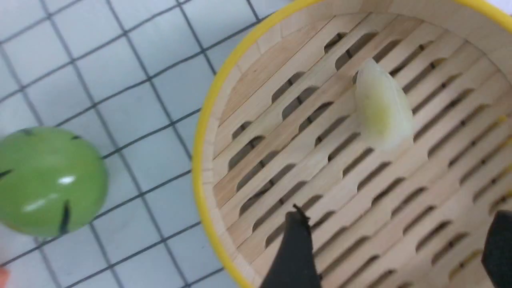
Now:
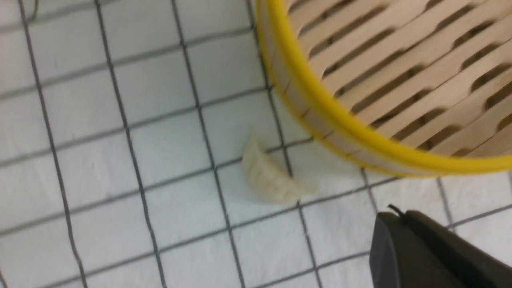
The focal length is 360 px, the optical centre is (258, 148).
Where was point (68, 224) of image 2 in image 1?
out of view
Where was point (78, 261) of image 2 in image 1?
out of view
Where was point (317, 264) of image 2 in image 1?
out of view
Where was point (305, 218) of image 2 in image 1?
out of view
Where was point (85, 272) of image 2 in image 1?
out of view
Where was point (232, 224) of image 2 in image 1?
out of view
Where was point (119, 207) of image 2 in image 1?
out of view
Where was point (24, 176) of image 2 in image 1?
out of view
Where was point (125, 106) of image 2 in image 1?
out of view
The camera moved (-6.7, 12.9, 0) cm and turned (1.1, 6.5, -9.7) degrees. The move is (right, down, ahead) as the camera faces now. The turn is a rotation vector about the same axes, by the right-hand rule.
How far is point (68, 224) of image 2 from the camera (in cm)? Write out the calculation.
Match in image 1: out of view, so can't triangulate
Estimated depth: about 22.9 cm
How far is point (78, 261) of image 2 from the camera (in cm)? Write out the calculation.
Match in image 1: out of view, so can't triangulate
Estimated depth: about 22.8 cm
